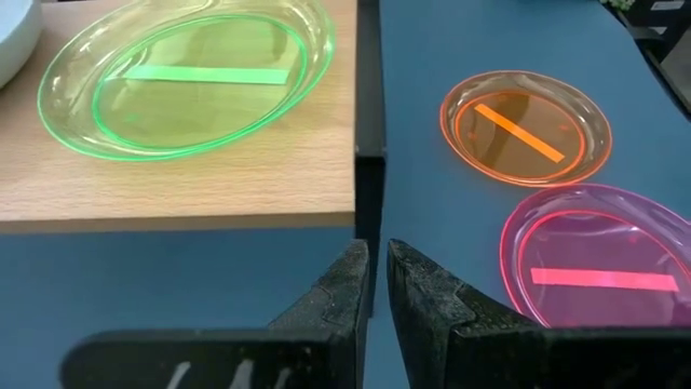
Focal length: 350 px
How far is the surface at <229, 94> from where the picture was taken?
0.183 metres
Give the 3D distance separating the surface at <124, 327> and the surface at <332, 93>.
0.236 metres
closer one? the surface at <532, 190> / the surface at <303, 17>
The surface at <303, 17>
The surface at <332, 93> and the surface at <221, 252>: which one is nearer to the camera?
The surface at <332, 93>
